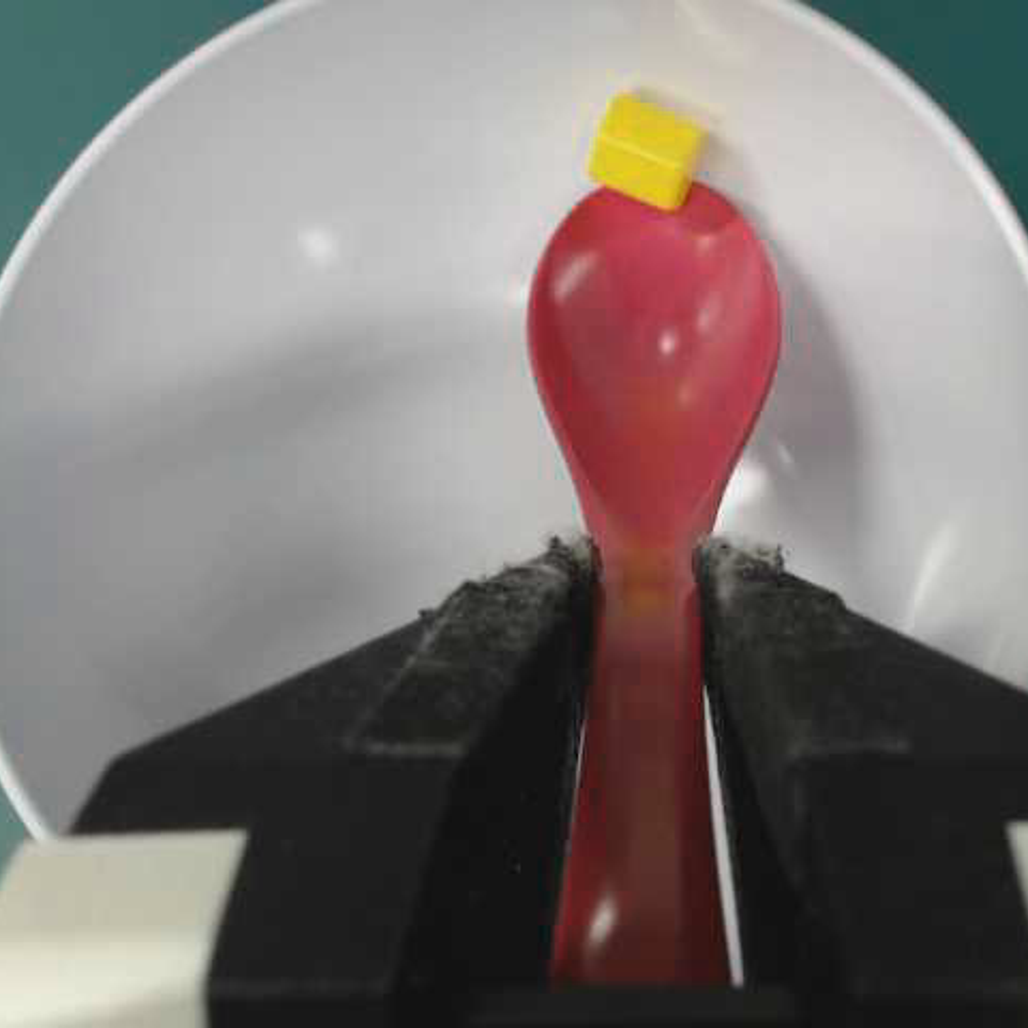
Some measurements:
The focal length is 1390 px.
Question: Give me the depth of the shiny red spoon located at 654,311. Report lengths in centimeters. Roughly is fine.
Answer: About 19 cm.

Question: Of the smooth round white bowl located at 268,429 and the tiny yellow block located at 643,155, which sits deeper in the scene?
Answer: The smooth round white bowl.

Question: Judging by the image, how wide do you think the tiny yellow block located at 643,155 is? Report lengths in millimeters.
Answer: About 15 mm.

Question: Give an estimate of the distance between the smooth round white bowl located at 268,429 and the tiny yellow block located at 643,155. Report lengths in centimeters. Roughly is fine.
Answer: About 8 cm.

